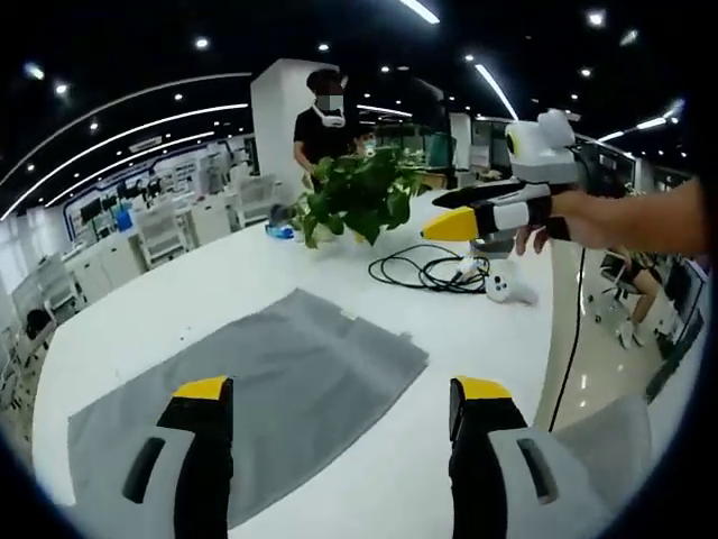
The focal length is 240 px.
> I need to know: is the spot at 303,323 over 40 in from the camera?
no
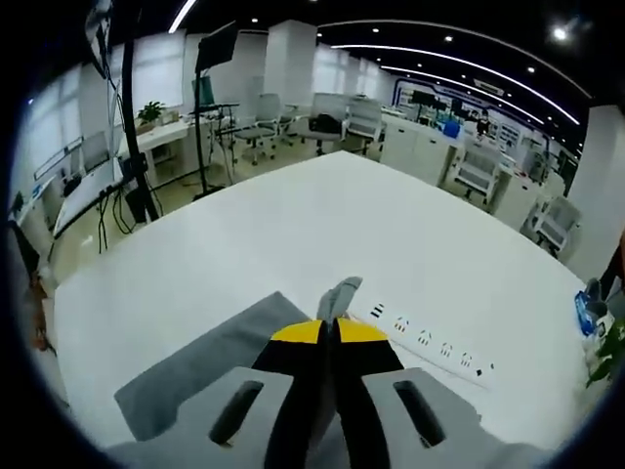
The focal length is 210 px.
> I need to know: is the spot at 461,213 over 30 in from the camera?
no
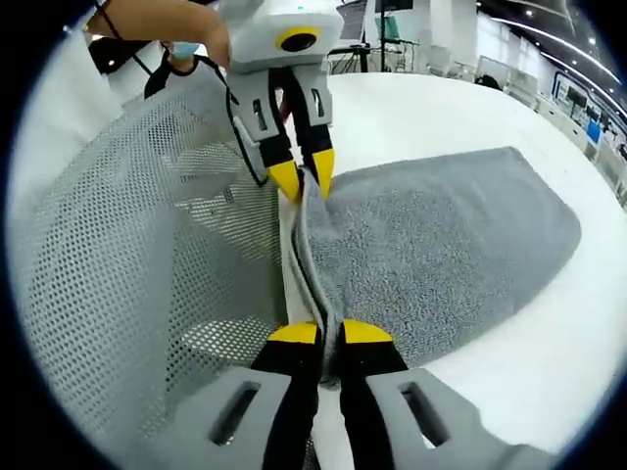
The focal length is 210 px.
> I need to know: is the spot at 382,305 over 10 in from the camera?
no
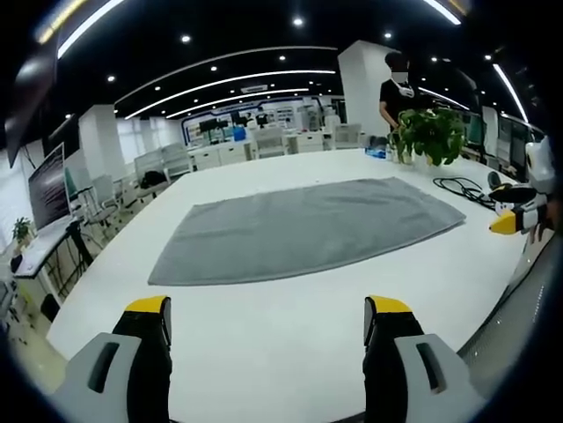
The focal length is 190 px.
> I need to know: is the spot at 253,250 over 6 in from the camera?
yes
